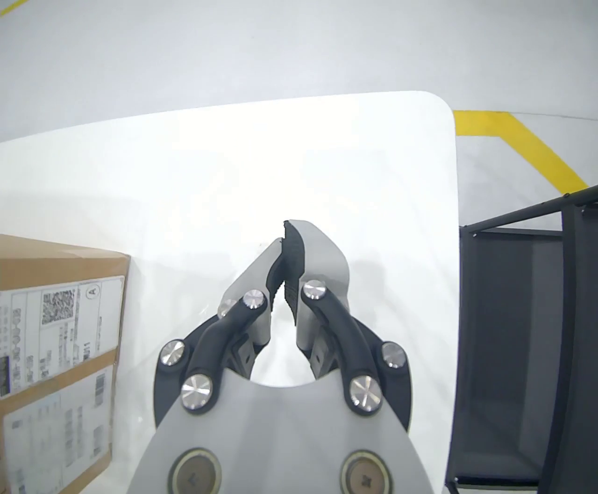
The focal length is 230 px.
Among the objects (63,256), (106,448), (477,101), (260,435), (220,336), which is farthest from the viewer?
(477,101)

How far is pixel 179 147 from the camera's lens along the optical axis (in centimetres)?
22.6

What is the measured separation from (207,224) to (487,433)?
95.6cm

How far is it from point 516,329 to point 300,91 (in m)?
1.07

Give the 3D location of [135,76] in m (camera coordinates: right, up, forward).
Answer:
(-0.720, 0.751, 0.979)

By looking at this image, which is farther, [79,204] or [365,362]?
[79,204]

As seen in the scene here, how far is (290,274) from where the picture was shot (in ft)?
0.35

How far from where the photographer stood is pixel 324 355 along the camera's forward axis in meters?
0.08

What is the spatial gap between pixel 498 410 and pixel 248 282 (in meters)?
0.93

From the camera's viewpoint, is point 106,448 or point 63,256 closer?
point 63,256

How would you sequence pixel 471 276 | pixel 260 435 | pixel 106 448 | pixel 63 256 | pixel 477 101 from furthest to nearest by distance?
1. pixel 477 101
2. pixel 471 276
3. pixel 106 448
4. pixel 63 256
5. pixel 260 435

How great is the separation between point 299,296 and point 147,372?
225 millimetres

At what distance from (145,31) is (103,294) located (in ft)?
4.72

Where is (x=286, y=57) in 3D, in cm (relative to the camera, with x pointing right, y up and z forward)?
(-1.7, 73.3, 87.4)

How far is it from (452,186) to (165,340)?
0.973 ft

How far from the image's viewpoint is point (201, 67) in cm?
92.7

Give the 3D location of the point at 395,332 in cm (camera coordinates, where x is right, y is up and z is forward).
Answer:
(8.6, -7.7, 17.7)

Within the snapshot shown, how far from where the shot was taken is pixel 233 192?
0.21 metres

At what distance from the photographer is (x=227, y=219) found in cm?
21.1

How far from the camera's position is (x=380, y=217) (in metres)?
0.19

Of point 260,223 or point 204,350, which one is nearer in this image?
point 204,350

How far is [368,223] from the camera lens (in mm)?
188

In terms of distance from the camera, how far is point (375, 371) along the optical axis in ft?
0.20
